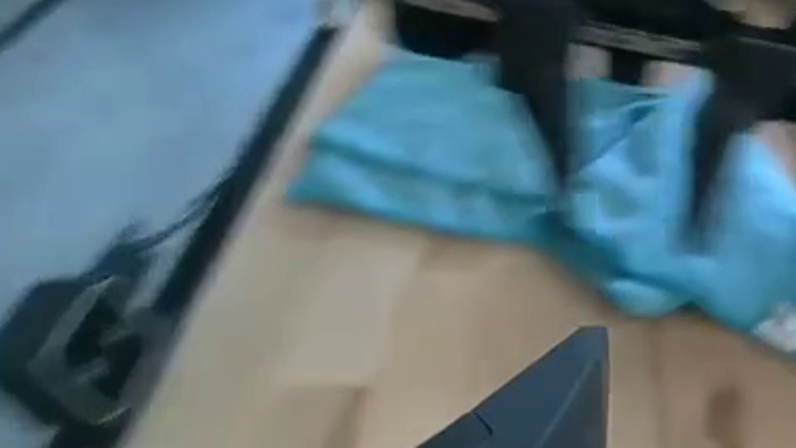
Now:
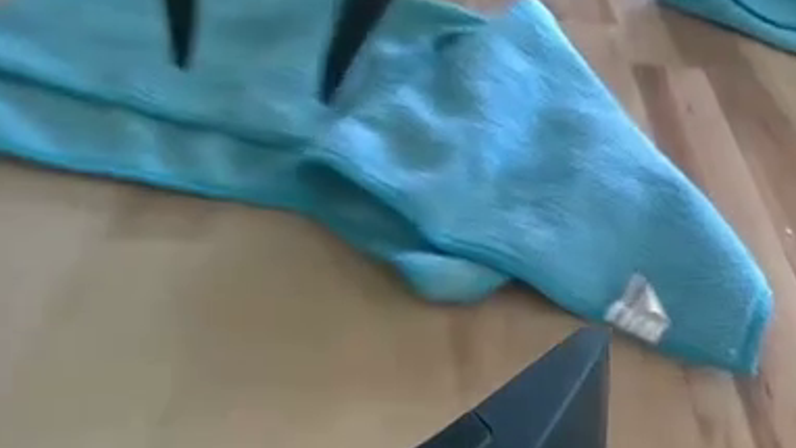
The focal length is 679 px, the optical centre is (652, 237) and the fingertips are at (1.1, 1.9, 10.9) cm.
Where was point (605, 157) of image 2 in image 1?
[758, 205]
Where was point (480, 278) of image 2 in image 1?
[664, 300]
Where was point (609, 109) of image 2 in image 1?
[765, 165]
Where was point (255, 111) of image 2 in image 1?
[510, 175]
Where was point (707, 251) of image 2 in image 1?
out of view
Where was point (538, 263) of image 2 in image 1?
[706, 289]
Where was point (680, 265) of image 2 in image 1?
out of view
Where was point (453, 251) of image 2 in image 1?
[645, 279]
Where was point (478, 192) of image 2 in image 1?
[662, 234]
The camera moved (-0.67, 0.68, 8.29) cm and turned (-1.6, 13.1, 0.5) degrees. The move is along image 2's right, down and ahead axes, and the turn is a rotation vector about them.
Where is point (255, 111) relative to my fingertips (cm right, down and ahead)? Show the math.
Same point in image 1: (510, 175)
Lens distortion: small
Corrected for the turn = (510, 175) rotated by (1.6, -13.1, -0.5) degrees = (335, 152)
Parallax in x = 335 - 255 = 80 px
Pixels from centre = 335 - 652 = -317 px
Depth = (focal length * move right - pixels from centre * move ahead) / parallax = (679 * (-0.67) - (-317) * 8.29) / 80 = (-454.93 - (-2627.93)) / 80 = 2173 / 80 = 27.2 cm
Right of the camera: about -16.1 cm
Down from the camera: about -5.1 cm
From the fingertips = (right, down, depth) - fingertips = (-16.1, -5.1, 27.2) - (1.1, 1.9, 10.9) = (-17.2, -7.0, 16.3) cm
Would closing now pinch that exact spot? no
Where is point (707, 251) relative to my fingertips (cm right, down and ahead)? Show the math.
Same point in image 1: out of view, so can't triangulate
Estimated depth: about 26.2 cm
Right of the camera = (x - centre x) * depth / focal length = (707 - 652) * 26.2 / 679 = 2.1 cm
Down from the camera = (y - centre y) * depth / focal length = (251 - 237) * 26.2 / 679 = 0.5 cm
From the fingertips = (right, down, depth) - fingertips = (2.1, 0.5, 26.2) - (1.1, 1.9, 10.9) = (1.0, -1.4, 15.3) cm
Would closing now pinch that exact spot? no
